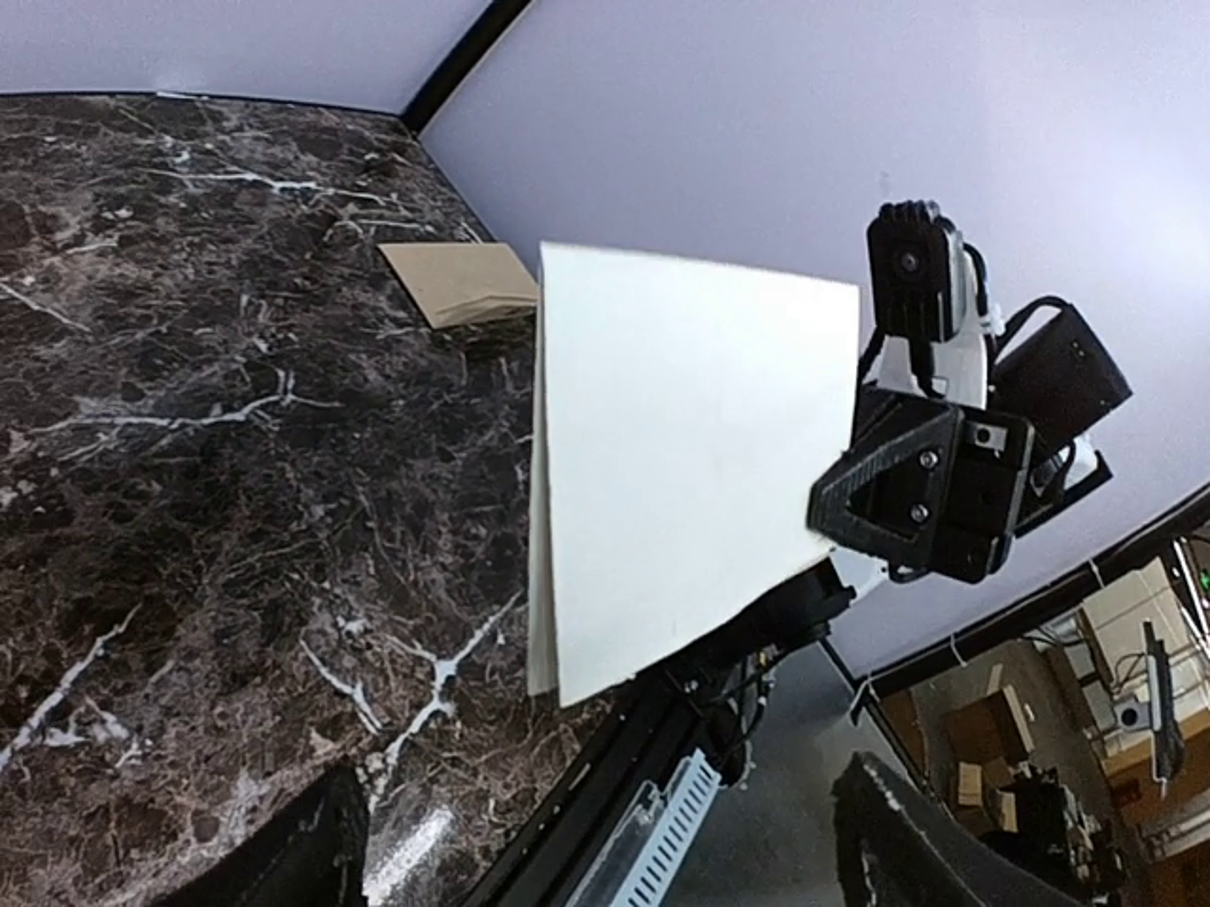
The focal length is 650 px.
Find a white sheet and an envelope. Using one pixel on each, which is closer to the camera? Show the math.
White sheet: pixel (694, 388), depth ~ 14.4 cm
Envelope: pixel (460, 282), depth ~ 65.2 cm
Depths: 14.4 < 65.2
Answer: white sheet
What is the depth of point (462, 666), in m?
0.415
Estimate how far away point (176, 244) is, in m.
0.414
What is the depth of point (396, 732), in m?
0.353
